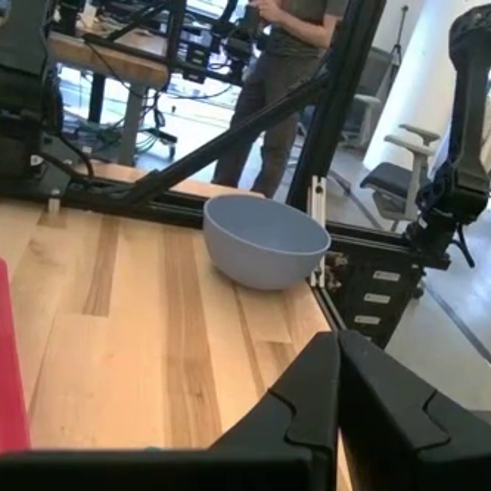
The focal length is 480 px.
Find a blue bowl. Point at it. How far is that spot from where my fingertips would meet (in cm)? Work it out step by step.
Where the fingertips would meet: at (342, 353), depth ≈ 11.0 cm
Blue bowl: at (254, 252), depth ≈ 49.2 cm
Ahead = object depth − fingertip depth = 49.2 − 11.0 = 38.2 cm
Right of the fingertips ≈ -5.5 cm
Down from the fingertips ≈ -3.7 cm
Total distance = √(ahead² + right² + down²) = √(38.2² + (-5.5)² + (-3.7)²) = 38.8 cm
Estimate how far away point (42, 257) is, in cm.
48.2
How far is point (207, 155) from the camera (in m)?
0.603
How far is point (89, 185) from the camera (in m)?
0.609
